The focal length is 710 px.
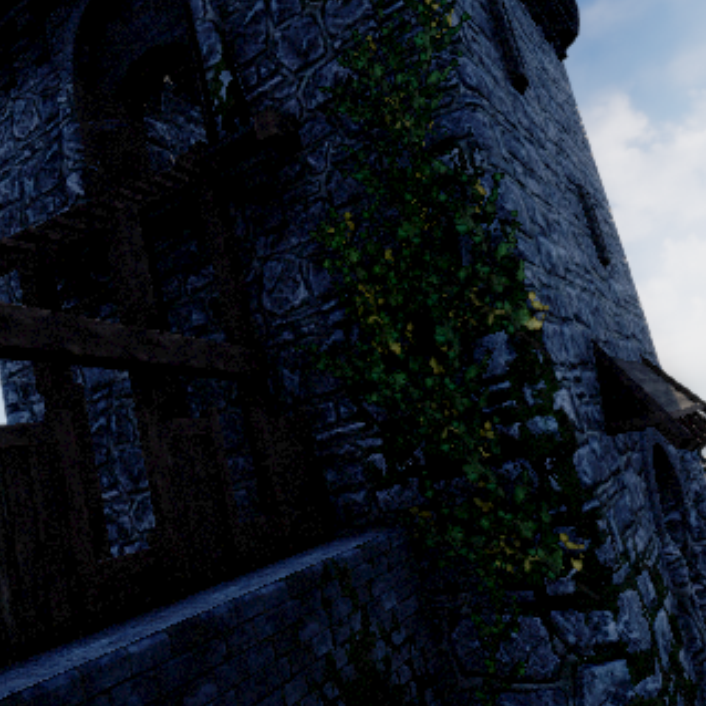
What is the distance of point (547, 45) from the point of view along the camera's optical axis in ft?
52.5

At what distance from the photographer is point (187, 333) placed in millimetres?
10579

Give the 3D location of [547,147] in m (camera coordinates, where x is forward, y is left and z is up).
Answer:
(12.04, -3.24, 3.46)

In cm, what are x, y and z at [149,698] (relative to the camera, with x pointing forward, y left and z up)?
(430, 126, -212)

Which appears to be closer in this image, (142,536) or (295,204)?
(295,204)

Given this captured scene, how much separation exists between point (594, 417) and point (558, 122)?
725 cm

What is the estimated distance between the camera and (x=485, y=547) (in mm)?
8126

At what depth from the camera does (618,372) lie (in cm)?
979

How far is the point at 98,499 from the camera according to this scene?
8132 mm

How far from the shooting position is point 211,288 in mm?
10371

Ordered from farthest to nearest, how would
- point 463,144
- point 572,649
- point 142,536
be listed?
1. point 142,536
2. point 463,144
3. point 572,649

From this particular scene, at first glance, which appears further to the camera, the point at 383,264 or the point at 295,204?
the point at 295,204

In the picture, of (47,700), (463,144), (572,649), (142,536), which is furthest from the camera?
(142,536)

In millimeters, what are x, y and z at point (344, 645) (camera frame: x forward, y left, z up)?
(6503, 94, -2680)

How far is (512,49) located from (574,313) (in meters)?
4.27

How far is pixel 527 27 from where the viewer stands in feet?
46.5

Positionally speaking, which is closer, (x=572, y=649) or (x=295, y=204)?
(x=572, y=649)

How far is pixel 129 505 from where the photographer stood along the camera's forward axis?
11070 millimetres

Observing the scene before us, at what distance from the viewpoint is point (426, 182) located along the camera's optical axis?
865cm

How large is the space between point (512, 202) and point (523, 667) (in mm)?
5364

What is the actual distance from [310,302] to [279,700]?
5262 mm

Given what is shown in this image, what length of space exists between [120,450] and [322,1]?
732 centimetres

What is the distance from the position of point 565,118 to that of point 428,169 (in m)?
7.71
